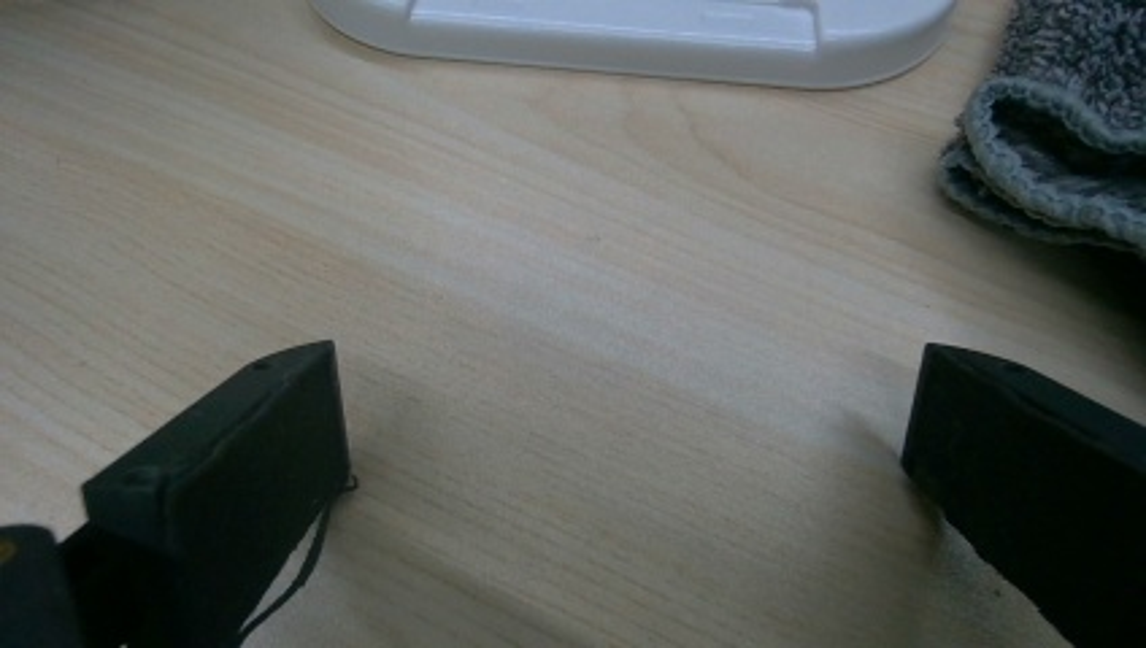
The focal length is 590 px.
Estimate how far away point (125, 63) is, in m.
0.143
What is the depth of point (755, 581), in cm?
9.0
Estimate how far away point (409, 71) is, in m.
0.141
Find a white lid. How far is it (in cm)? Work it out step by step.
Location: (806, 44)
Endpoints: (368, 44), (936, 44)
Apparent size = 936 - 368 = 568 px
Physical size ~ 13.5 cm
Distance = focal length * physical size / apparent size = 590 * 13.5 / 568 = 14.0 cm
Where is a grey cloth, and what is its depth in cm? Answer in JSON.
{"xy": [1044, 157], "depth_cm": 10.2}
